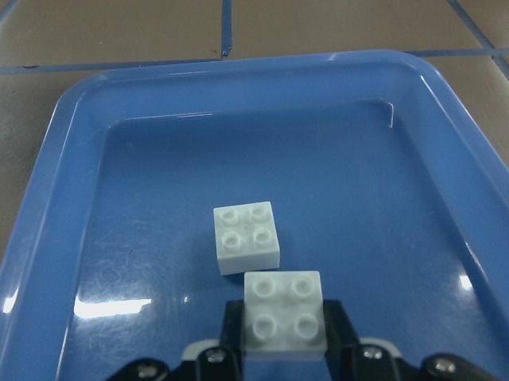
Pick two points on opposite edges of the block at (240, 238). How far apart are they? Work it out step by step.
True span ≈ 3.2 cm
Edges: (215, 242), (276, 234)
Apparent span = √((276 - 215)² + (242 - 234)²) = 62 px
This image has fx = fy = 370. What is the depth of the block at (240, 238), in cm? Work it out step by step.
Depth = focal length × true span / apparent span = 370 × 3.2 / 62 = 19.1 cm
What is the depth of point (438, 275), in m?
0.198
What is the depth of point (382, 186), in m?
0.236
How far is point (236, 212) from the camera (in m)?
0.203
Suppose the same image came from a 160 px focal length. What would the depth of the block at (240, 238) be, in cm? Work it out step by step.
Depth = focal length × true span / apparent span = 160 × 3.2 / 62 = 8.3 cm
